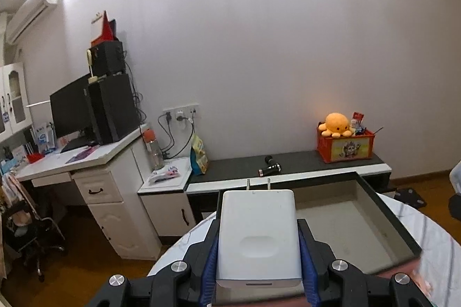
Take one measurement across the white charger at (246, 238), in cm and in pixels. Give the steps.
Physical size ~ 3.7 cm
Edge pixels: (218, 239), (298, 238)
Size in the image = sqrt((298 - 218)**2 + (239 - 238)**2) = 80 px
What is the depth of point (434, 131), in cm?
134.4
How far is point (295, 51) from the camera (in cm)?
111.3
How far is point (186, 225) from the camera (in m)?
1.191
